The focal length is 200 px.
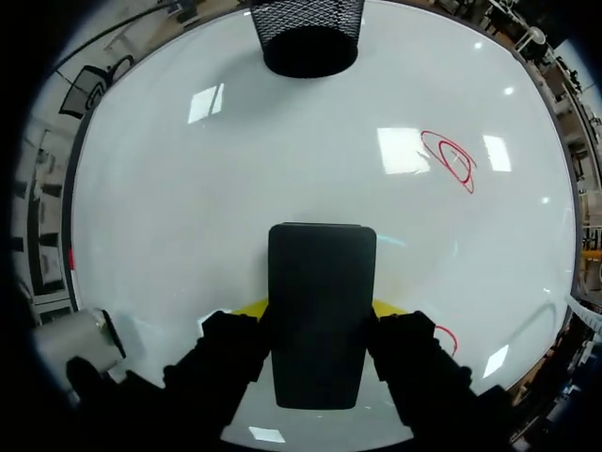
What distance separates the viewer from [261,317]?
82 mm

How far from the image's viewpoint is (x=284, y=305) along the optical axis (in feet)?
0.281

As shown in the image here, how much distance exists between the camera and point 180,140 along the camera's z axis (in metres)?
0.124

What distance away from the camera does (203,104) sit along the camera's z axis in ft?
0.408

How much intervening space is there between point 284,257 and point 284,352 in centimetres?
5.0

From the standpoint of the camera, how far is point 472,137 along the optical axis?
4.51 inches

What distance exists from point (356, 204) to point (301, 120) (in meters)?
0.068

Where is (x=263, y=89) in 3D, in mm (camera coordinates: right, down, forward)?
(-39, -105, 122)

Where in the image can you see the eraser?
(320,311)

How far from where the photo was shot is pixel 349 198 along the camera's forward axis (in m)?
0.117

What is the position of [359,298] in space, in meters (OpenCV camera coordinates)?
(0.021, 0.033, 0.085)

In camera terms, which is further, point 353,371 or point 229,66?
point 229,66

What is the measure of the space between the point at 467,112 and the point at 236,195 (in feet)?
0.671

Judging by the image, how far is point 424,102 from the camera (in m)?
0.117

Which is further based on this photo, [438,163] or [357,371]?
[438,163]

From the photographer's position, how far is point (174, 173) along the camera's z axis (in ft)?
0.402

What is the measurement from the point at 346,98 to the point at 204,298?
17.5cm
